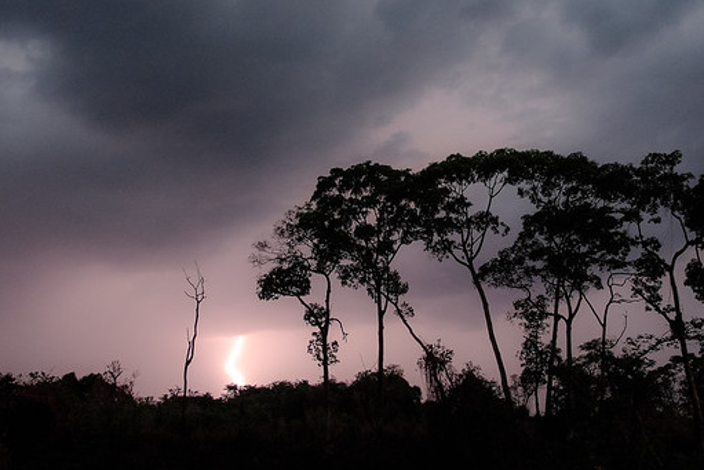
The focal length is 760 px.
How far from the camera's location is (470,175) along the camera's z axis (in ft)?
149

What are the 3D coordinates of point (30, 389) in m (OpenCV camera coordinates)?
(-18.45, 8.87, 43.00)

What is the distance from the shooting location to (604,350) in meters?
45.0

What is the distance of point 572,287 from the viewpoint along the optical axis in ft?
150

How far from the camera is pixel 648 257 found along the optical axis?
4342 cm

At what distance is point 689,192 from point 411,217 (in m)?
15.6

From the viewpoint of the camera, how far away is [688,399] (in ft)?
166

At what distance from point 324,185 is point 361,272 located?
19.3 feet

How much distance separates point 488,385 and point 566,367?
643cm

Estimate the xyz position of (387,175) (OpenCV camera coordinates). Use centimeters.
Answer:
(219, -364, 4667)

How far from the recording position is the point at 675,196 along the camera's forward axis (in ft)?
141

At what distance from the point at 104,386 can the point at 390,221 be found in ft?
72.1

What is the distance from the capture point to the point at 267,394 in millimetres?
68171

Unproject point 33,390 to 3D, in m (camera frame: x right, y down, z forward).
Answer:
(-18.29, 8.95, 43.00)

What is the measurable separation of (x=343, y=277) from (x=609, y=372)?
16.3 m

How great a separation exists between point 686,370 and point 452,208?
15419 mm

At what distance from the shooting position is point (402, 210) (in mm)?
46736

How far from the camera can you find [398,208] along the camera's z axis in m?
46.9
